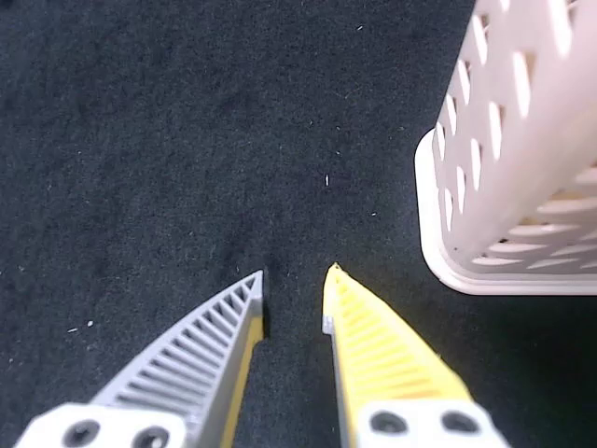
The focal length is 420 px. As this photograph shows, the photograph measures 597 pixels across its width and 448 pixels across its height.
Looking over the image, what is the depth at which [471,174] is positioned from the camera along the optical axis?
0.112m

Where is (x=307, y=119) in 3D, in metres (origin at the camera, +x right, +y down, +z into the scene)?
(0.009, -0.045, 0.193)

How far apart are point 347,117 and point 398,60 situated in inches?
1.54

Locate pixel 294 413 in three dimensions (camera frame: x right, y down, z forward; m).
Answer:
(0.002, 0.069, 0.150)

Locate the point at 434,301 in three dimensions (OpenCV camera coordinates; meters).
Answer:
(0.054, 0.031, 0.159)

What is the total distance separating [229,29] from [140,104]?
0.197 feet

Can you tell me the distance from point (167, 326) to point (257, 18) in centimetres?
15.7

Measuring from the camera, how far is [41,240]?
0.607 feet

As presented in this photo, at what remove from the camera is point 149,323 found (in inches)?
6.57

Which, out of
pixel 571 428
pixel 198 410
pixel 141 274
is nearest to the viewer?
pixel 198 410

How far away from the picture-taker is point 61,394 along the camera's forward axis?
0.528 feet

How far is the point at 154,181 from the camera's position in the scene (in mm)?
189

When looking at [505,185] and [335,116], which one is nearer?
[505,185]

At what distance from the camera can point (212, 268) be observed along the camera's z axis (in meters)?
0.172

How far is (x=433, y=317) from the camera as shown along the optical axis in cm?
15.7

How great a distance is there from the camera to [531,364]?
0.148 metres

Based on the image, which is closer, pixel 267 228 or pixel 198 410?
pixel 198 410

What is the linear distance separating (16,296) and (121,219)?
0.052 meters

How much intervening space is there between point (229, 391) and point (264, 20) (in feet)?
0.608

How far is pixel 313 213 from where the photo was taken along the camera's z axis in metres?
0.176

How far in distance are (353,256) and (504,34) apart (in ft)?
0.324

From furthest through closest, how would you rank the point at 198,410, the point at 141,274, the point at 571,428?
the point at 141,274 → the point at 571,428 → the point at 198,410

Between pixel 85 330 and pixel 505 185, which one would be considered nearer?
pixel 505 185
